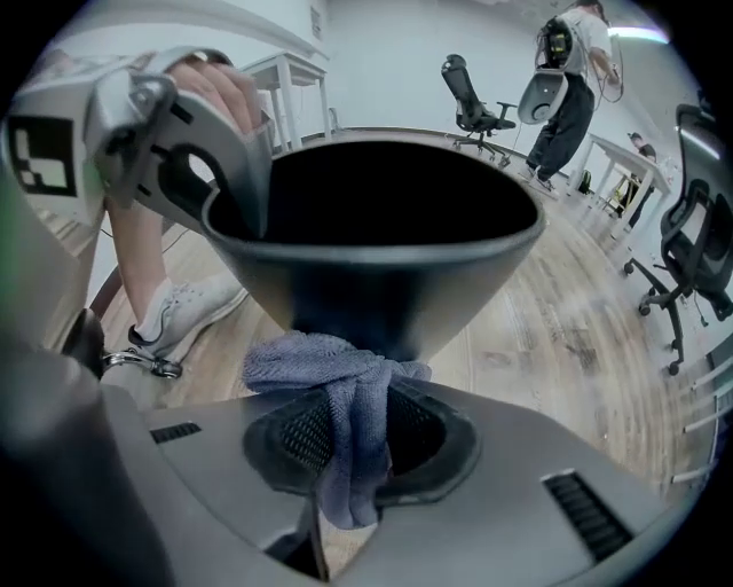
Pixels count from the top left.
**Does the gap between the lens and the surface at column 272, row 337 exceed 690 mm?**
no

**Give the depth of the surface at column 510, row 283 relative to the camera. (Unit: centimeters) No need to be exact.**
35 cm

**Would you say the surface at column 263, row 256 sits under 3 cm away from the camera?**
no

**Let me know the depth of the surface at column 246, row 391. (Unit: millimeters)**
232 mm

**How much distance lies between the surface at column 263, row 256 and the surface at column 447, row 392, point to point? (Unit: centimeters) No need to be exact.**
10 cm

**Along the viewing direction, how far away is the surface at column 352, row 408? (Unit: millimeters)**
82 mm

